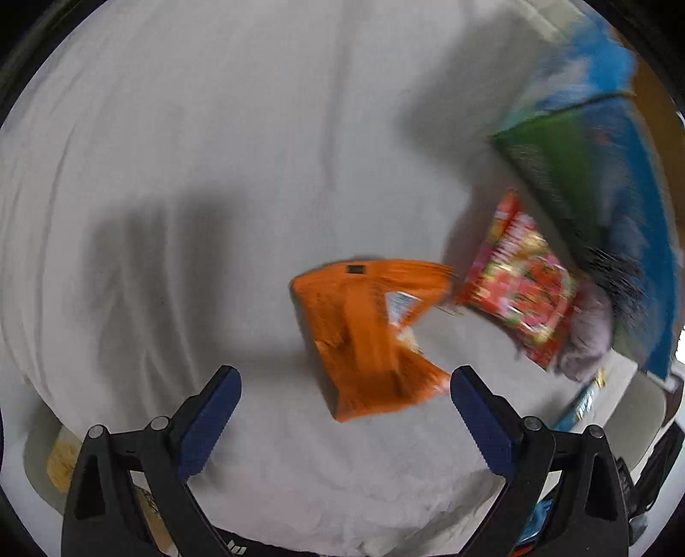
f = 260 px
Prompt: What's the camera depth reading for the spot at column 452, row 357 in inches?
Response: Around 5.9in.

Prompt: The spot at column 310, row 84 is how far from the camera in inches?
Response: Looks like 4.3in.

Prompt: Of the spot at column 136, row 277 and the spot at column 338, row 458, is the latter farther from the camera? Return a boolean.
Response: true

Prompt: Is the spot at column 175, row 345 nearer than 3in to the camera or not? Return a boolean.
Response: false

Prompt: How much distance separates the camera from the spot at column 168, row 364 in inches?
Response: That's 5.0in.

